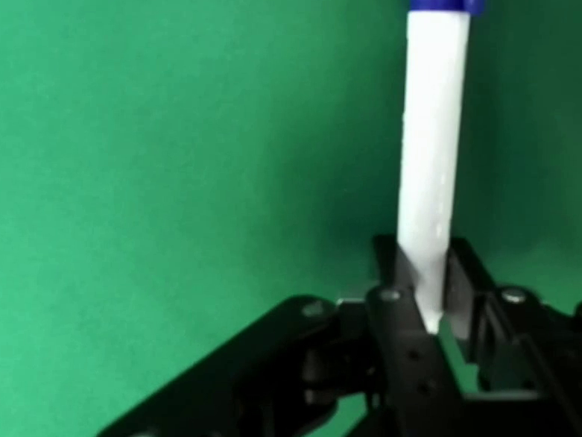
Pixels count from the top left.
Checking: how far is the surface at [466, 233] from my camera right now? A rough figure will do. 17 centimetres.
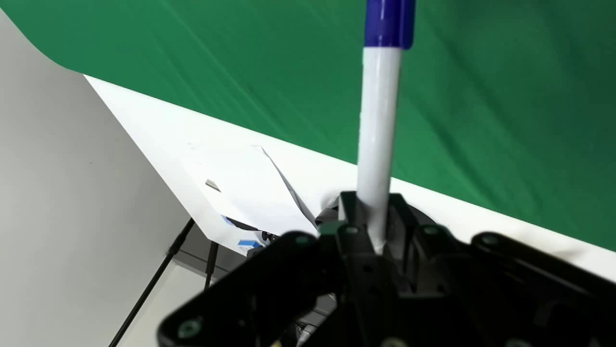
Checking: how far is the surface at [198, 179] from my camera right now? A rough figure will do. 81 centimetres.
